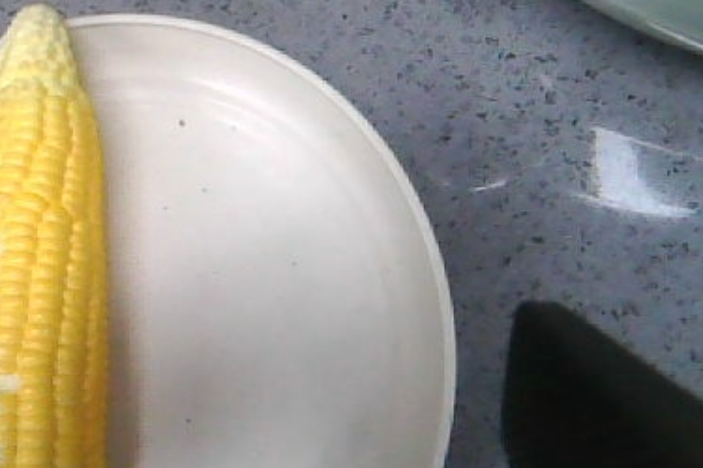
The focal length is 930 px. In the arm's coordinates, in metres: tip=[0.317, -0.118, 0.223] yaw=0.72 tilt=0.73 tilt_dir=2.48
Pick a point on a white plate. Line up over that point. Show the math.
White plate: pixel (284, 367)
Going straight down, the gripper lands at: (315, 420)
Gap right in the picture ≈ -0.009 m
Gap up in the picture ≈ 0.014 m
Picture right, in the arm's axes = (cos(yaw), sin(yaw)) = (cos(0.72), sin(0.72)) = (0.752, 0.659)
Picture up, in the arm's axes = (-sin(yaw), cos(yaw)) = (-0.659, 0.752)
Move = gap right * picture right + gap up * picture up = -0.009 * (0.752, 0.659) + 0.014 * (-0.659, 0.752) = (-0.016, 0.005) m
Goal = tip + move = (0.317, -0.118) + (-0.016, 0.005) = (0.301, -0.113) m
Distance to move = sqrt((-0.016)^2 + 0.005^2) = 0.017 m
Lined up to begin with (within 0.02 m)? 0.017 < 0.02, so yes
